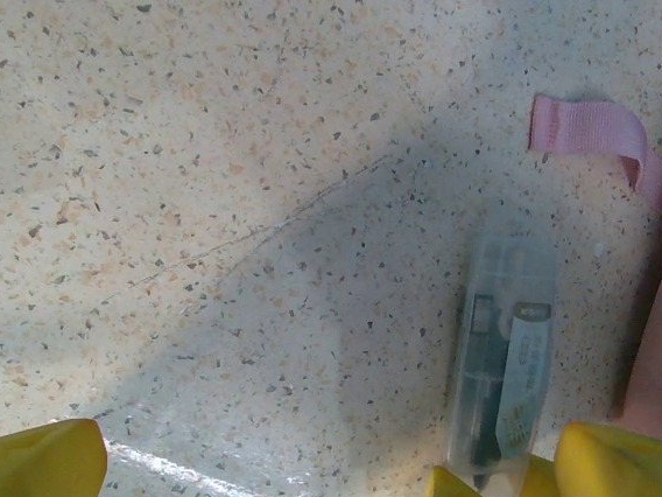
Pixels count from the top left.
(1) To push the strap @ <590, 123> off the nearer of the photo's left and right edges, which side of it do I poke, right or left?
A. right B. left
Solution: B
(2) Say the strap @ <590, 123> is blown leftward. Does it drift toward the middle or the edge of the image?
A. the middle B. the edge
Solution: A
